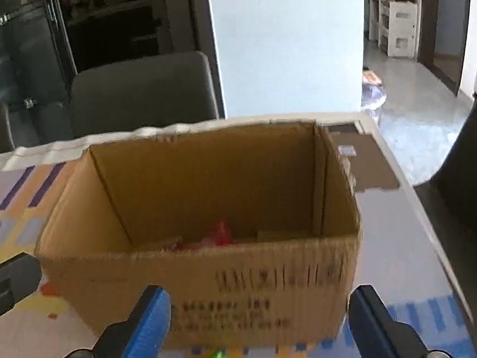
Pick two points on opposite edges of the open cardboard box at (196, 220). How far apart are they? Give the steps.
Physical size ≈ 19.8 cm
Edge pixels: (194, 129), (200, 346)
Size in the image = sqrt((200 - 194)^2 + (346 - 129)^2) = 217 px
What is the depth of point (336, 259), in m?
0.21
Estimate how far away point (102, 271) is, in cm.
21.1
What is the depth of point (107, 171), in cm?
33.0
